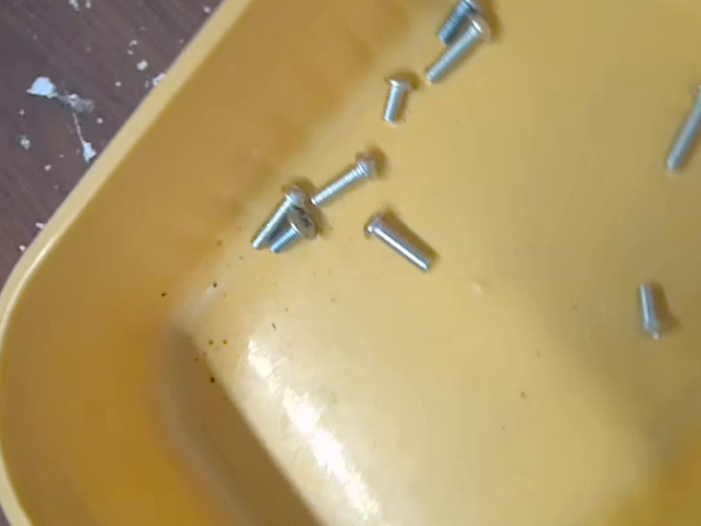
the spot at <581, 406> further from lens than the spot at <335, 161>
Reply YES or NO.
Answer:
NO
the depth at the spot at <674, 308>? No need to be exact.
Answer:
around 18 centimeters
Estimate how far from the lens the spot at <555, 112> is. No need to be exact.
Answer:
around 20 centimeters
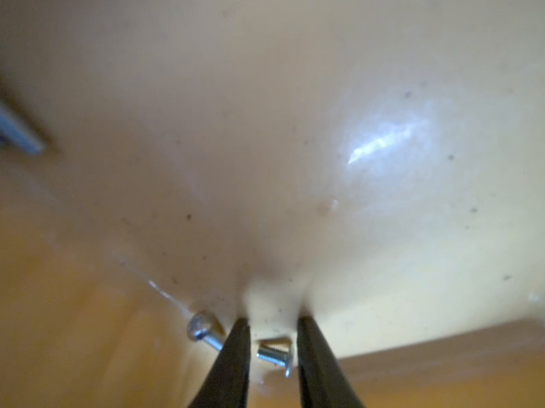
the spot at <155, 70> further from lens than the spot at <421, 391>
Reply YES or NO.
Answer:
NO
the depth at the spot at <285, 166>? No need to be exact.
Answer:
around 5 centimeters
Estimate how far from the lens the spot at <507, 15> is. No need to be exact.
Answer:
around 4 centimeters
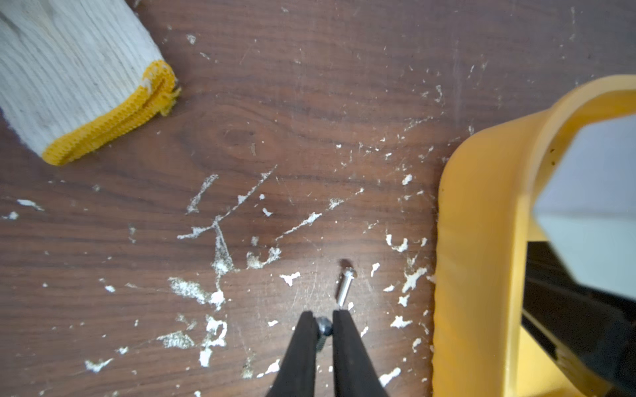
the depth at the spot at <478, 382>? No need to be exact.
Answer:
around 11 centimeters
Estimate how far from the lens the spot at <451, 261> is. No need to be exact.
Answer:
around 13 centimeters
